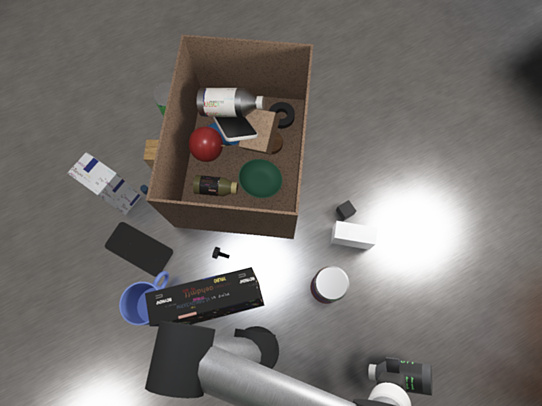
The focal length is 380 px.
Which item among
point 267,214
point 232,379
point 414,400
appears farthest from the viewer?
point 414,400

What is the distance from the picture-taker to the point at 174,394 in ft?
1.573

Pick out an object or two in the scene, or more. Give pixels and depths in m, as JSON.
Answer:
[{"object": "box", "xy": [104, 183], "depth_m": 0.832}, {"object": "bowl", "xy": [260, 178], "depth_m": 0.987}, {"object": "bottle", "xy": [412, 373], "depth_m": 0.746}, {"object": "phone", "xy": [139, 249], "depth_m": 0.940}]

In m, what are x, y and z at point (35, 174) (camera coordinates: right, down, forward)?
(-0.623, -0.074, 1.014)

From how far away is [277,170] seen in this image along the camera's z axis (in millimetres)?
986

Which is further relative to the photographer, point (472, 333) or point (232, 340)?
point (472, 333)

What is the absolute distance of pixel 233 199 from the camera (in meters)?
0.980

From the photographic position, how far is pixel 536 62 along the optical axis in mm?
1090

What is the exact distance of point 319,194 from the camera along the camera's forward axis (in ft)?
3.224

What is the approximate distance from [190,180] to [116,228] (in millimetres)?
218

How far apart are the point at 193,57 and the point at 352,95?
44.1 cm

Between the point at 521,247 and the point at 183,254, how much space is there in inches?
32.46

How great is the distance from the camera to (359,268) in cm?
92.4

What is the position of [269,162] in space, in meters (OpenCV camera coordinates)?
(-0.004, -0.106, 0.990)

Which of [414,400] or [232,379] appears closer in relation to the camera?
[232,379]

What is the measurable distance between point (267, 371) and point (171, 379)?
0.430 feet

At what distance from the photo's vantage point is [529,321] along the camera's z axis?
88.1 cm

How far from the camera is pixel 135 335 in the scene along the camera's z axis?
0.887m
